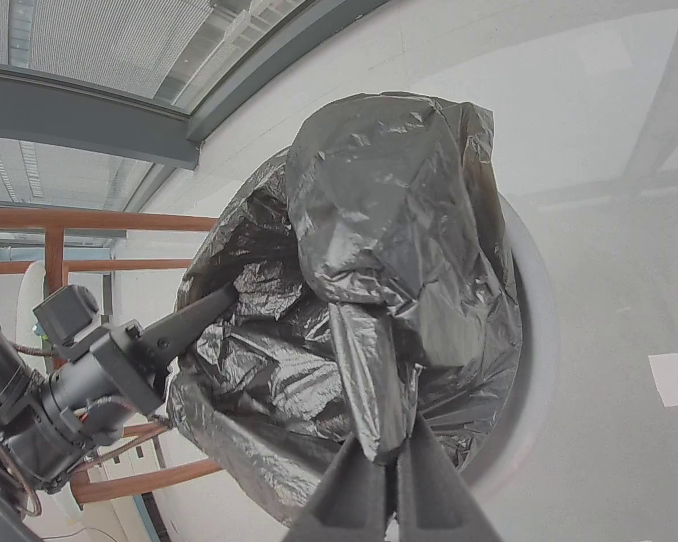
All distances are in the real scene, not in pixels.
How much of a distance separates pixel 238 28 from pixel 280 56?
140 millimetres

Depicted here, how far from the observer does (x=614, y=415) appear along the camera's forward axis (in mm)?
215

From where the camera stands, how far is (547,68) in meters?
0.254

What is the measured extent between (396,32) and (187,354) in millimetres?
534

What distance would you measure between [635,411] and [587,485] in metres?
0.110

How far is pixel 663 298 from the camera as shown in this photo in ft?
0.609

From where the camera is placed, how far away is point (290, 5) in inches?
20.32

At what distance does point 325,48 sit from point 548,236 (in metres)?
0.565

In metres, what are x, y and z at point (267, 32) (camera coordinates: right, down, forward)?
(-0.191, -0.558, 0.587)

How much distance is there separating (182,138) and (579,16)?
3.376ft

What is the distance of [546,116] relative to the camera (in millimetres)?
262

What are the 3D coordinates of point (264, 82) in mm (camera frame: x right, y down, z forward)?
(-202, -470, 675)

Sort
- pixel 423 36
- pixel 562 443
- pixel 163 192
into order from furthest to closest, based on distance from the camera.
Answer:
pixel 163 192, pixel 423 36, pixel 562 443

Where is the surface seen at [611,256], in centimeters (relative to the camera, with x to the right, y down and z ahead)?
(27.6, -1.3, 22.4)

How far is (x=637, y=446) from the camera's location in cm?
19.2

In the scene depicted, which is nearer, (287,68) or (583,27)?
(583,27)

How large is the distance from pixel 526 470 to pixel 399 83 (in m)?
0.569

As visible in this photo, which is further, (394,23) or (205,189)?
(205,189)

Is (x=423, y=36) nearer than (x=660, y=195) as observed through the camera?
No

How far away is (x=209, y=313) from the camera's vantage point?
185 millimetres

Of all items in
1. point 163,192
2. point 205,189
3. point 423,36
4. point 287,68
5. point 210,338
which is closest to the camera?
point 210,338

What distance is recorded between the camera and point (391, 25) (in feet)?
1.352

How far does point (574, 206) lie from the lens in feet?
0.820
